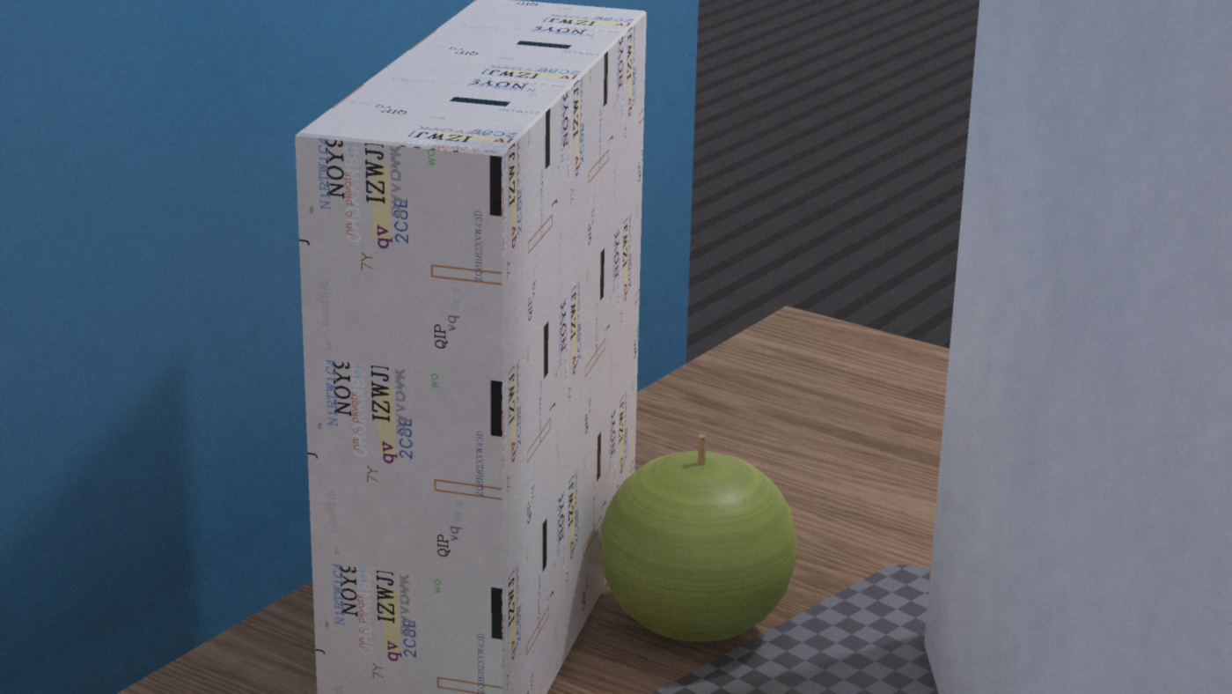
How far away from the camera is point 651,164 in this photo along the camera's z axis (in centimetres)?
101.2

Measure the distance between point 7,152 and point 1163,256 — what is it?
393 millimetres

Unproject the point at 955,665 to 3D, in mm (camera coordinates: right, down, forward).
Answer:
(106, 99, 677)

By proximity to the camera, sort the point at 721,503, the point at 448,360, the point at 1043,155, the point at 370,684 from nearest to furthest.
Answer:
the point at 1043,155
the point at 448,360
the point at 370,684
the point at 721,503

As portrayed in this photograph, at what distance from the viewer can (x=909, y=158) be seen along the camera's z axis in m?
3.41

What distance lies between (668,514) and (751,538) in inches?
1.11

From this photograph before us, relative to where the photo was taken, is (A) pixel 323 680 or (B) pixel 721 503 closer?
(A) pixel 323 680

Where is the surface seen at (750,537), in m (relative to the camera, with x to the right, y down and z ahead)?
(0.044, 0.062, 0.703)

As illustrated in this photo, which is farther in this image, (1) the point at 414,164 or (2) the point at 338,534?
(2) the point at 338,534

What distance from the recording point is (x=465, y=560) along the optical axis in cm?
63.1

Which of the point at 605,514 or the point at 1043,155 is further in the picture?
the point at 605,514

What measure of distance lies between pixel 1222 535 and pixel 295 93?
47.1cm

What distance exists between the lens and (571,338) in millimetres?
677

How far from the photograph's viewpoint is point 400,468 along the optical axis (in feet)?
2.05

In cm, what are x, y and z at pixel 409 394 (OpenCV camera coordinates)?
(-5.9, 1.3, 61.4)

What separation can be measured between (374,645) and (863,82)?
10.651ft

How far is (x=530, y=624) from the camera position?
66.8cm

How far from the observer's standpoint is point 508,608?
2.100 feet

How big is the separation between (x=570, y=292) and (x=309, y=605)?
0.17m

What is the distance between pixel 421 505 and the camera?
0.63 meters

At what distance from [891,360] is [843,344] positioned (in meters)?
0.03

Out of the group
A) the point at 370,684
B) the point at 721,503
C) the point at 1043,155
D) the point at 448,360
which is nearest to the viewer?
the point at 1043,155

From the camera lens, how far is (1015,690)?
58.8cm
